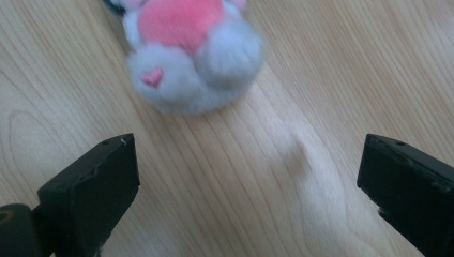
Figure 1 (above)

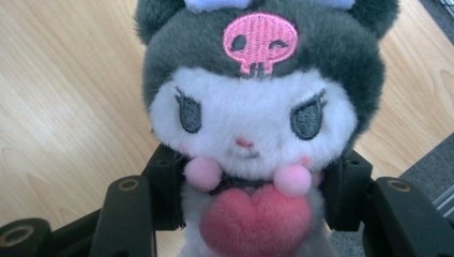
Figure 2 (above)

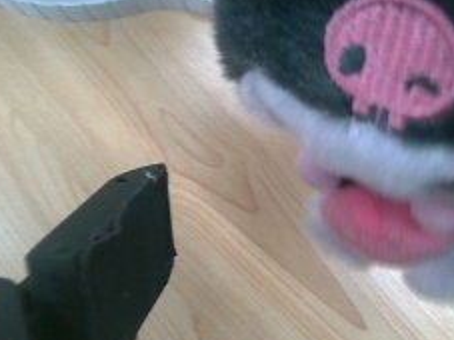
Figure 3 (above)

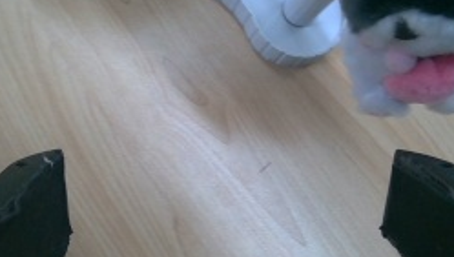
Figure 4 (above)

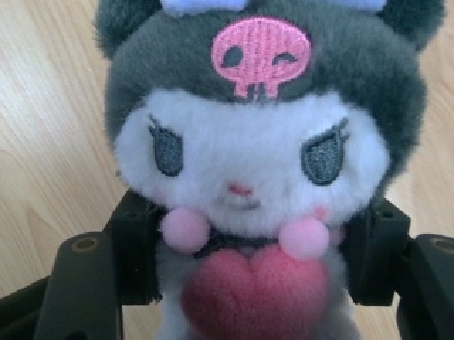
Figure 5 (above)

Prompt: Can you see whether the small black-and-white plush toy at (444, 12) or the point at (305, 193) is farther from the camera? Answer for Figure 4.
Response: the point at (305, 193)

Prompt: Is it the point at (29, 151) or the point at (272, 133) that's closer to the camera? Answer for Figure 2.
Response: the point at (272, 133)

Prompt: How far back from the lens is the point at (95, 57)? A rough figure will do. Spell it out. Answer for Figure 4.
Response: two hundred eighteen millimetres

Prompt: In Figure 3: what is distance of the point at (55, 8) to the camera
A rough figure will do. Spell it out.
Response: one hundred ninety-eight millimetres

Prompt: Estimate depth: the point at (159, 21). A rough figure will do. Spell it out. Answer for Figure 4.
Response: two hundred thirty-one millimetres

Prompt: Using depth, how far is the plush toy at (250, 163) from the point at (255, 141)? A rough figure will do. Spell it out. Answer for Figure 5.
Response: five millimetres

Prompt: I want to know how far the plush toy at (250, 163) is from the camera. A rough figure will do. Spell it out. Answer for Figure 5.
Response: sixty-six millimetres

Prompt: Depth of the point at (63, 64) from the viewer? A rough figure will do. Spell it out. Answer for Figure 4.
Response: two hundred fourteen millimetres

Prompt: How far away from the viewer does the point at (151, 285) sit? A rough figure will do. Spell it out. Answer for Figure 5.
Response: seventy-seven millimetres

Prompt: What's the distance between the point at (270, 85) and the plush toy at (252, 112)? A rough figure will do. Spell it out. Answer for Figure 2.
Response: nine millimetres

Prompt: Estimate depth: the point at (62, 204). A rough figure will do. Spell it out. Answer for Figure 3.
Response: two hundred two millimetres

